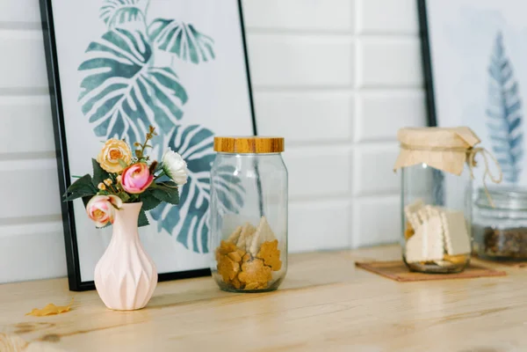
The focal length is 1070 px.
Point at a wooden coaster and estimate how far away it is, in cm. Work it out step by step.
Pixel: (411, 276)
Edges: (355, 264), (504, 275)
Span in the image = √((504 − 355)² + (275 − 264)²) = 149 px
Physical span ≈ 19.8 cm
Distance from the camera = focal length × physical span ÷ span in the image = 1070 × 19.8 ÷ 149 = 142.2 cm
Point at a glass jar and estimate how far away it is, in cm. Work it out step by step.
Pixel: (249, 213)
Edges: (249, 137), (249, 290)
Span in the image = 290 − 137 = 153 px
Physical span ≈ 18.7 cm
Distance from the camera = focal length × physical span ÷ span in the image = 1070 × 18.7 ÷ 153 = 130.8 cm
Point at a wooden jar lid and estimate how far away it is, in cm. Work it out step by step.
Pixel: (249, 144)
Edges: (214, 144), (283, 145)
Span in the image = √((283 − 214)² + (145 − 144)²) = 69 px
Physical span ≈ 8.2 cm
Distance from the camera = focal length × physical span ÷ span in the image = 1070 × 8.2 ÷ 69 = 127.2 cm
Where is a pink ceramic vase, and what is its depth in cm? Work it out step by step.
Pixel: (126, 265)
Edges: (125, 310), (127, 203)
Span in the image = √((127 − 125)² + (310 − 203)²) = 107 px
Physical span ≈ 11.9 cm
Distance from the camera = focal length × physical span ÷ span in the image = 1070 × 11.9 ÷ 107 = 119.0 cm
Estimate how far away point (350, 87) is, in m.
1.56
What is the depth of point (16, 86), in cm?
132.7
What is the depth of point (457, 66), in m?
1.63
